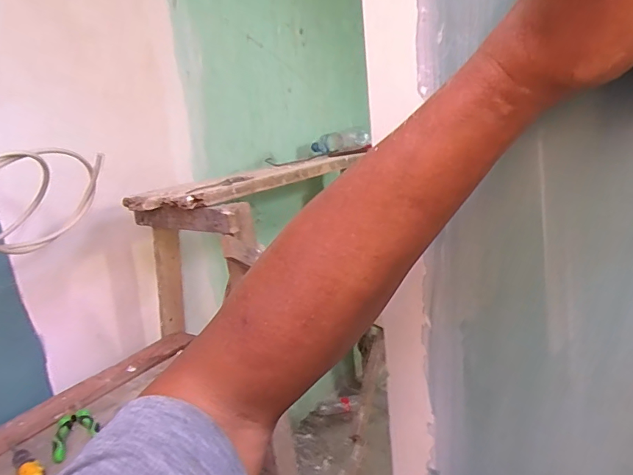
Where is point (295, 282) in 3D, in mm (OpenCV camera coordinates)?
(-12, 25, 245)

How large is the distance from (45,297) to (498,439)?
1.061m

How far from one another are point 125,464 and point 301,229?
0.150 metres

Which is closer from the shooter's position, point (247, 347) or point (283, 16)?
point (247, 347)

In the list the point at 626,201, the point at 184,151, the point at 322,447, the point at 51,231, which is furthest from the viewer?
the point at 322,447

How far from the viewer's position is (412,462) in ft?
1.350

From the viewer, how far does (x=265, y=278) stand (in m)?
0.255

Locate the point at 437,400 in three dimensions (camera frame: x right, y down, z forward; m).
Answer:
(0.101, 0.137, 0.378)

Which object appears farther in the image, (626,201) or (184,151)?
(184,151)

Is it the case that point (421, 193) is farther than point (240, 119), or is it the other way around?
point (240, 119)

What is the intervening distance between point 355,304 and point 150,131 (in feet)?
3.912

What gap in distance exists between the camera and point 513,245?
301 mm

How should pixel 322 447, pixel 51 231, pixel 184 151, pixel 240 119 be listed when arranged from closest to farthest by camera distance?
pixel 51 231 < pixel 184 151 < pixel 240 119 < pixel 322 447

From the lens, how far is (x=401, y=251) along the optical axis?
24.5 cm

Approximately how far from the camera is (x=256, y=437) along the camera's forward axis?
10.50 inches

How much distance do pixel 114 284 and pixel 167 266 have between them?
0.179 m

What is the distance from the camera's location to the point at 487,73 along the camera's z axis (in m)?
0.211

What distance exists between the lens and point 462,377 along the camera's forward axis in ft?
1.161

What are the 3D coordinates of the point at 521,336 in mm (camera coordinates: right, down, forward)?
(142, 69, 314)

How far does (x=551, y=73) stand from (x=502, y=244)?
0.134 m

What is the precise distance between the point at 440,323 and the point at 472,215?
9.2cm

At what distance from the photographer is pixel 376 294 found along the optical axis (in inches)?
10.16

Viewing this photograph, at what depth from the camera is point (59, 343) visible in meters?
1.130
